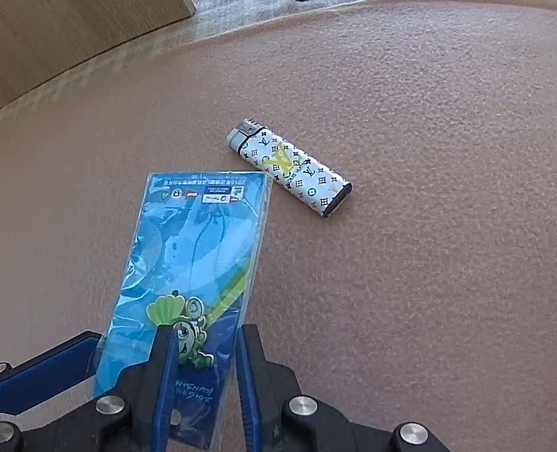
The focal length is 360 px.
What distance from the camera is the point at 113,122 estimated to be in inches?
11.04

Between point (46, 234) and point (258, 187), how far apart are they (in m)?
0.22

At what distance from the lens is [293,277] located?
0.603 ft

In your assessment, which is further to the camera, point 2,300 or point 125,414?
point 2,300

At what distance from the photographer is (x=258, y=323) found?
0.18 meters

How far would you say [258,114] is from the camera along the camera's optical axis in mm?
231

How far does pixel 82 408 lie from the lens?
0.218ft

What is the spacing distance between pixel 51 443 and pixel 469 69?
265 mm

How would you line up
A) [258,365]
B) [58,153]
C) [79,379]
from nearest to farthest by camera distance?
[258,365] → [79,379] → [58,153]

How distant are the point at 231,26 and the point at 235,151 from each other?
0.455 feet

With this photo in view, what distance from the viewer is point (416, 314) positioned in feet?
0.52

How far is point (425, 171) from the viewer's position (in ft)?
0.60

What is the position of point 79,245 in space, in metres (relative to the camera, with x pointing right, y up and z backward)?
(-0.146, -0.014, -0.240)

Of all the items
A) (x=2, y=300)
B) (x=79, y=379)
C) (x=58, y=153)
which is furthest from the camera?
(x=58, y=153)

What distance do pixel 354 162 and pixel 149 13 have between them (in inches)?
10.39

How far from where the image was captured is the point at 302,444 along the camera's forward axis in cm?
7.0

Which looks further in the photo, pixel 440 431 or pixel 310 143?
pixel 310 143

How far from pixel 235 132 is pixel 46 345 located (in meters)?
0.20

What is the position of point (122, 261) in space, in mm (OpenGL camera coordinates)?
(-101, -23, -222)

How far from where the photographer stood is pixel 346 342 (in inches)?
6.45

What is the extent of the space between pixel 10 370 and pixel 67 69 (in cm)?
38.6

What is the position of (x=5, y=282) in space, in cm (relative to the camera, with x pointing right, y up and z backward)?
(-24.5, -5.0, -25.9)

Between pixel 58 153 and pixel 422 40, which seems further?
pixel 58 153
